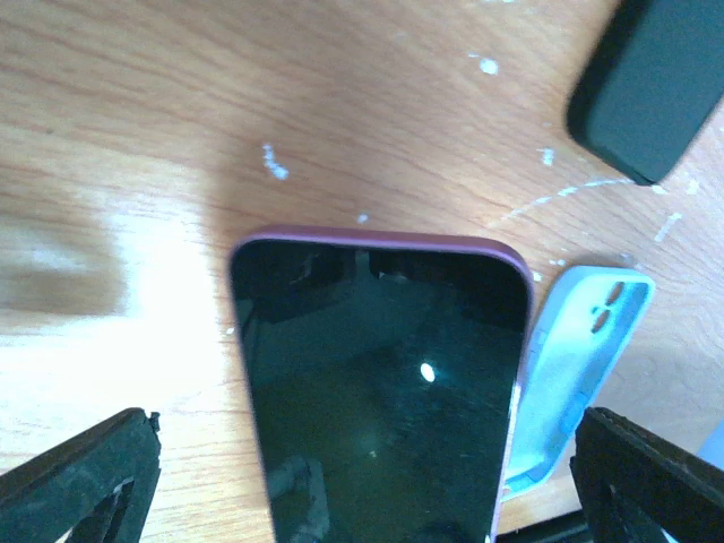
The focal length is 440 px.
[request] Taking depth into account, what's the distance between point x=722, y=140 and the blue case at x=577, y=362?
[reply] 13.7 cm
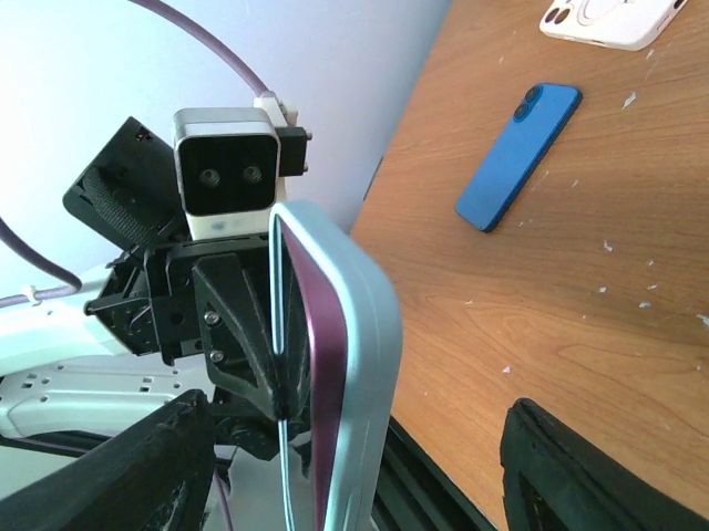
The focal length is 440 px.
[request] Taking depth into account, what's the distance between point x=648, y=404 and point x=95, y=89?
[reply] 74.1 cm
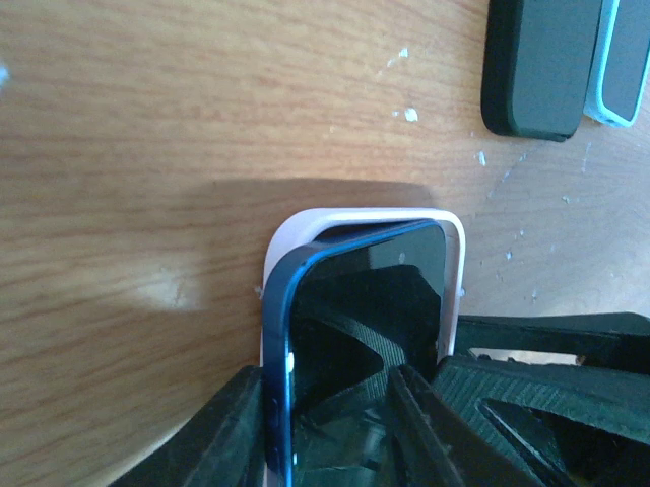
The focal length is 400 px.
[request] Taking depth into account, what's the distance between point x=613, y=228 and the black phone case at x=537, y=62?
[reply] 21.4 cm
